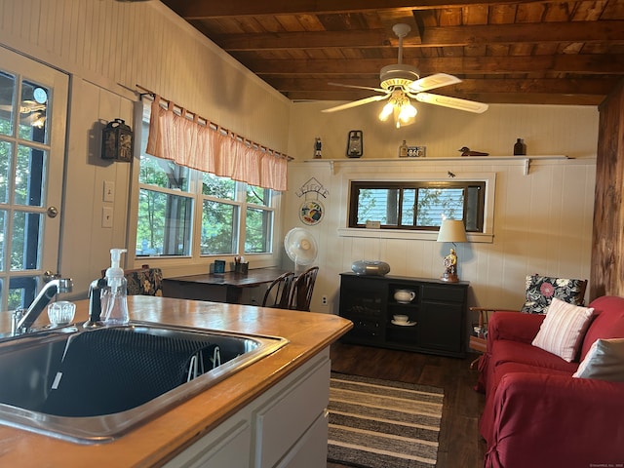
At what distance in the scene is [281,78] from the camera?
5242 millimetres

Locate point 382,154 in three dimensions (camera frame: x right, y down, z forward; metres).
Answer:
(0.83, -0.93, 5.47)

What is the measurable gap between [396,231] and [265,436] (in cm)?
440

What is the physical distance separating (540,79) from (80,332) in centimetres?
468

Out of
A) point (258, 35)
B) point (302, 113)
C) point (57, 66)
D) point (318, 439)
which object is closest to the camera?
point (318, 439)

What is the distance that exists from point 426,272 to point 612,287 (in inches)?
72.9

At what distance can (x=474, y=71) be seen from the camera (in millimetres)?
4270

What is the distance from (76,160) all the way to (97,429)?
98.9 inches

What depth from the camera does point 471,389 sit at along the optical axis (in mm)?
3697

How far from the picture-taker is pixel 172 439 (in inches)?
28.4

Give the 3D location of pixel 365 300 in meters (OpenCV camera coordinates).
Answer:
(0.58, 0.73, 5.12)

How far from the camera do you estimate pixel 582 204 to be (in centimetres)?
472

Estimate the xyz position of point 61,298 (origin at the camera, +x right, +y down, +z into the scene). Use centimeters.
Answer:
(-155, 40, 290)

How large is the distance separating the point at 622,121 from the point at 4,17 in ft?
14.3

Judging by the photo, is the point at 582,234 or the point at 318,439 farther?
the point at 582,234

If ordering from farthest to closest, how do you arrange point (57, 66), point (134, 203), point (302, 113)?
point (302, 113), point (134, 203), point (57, 66)

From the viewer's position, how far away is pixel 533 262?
15.9ft

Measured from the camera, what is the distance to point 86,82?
2.90 m

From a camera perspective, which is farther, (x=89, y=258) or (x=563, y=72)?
(x=563, y=72)

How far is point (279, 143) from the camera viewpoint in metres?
5.62

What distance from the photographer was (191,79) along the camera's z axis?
3.93 metres

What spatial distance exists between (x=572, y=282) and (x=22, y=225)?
4.16 metres
